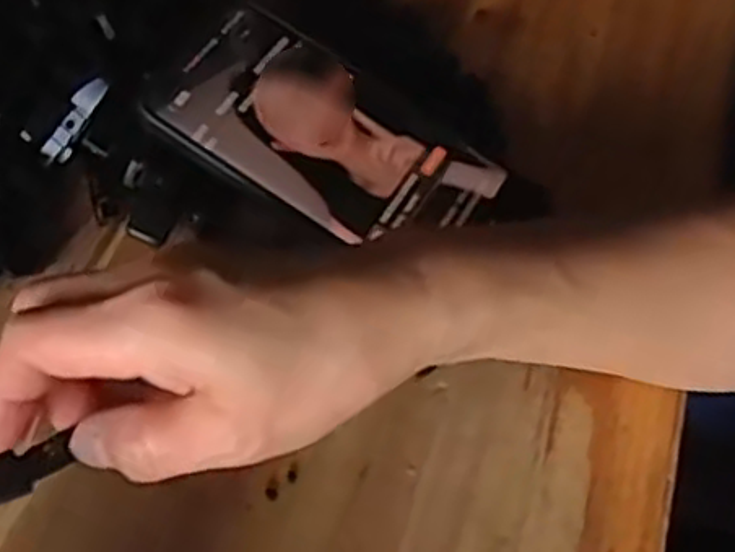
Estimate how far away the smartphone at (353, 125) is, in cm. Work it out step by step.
Edges: (228, 10), (541, 214)
Physical size across the line of sight ≈ 15.4 cm
Size in the image = sqrt((541 - 228)^2 + (214 - 10)^2) = 374 px
Focal length ≈ 970 px
Distance from the camera = focal length * physical size / size in the image = 970 * 15.4 / 374 = 39.9 cm
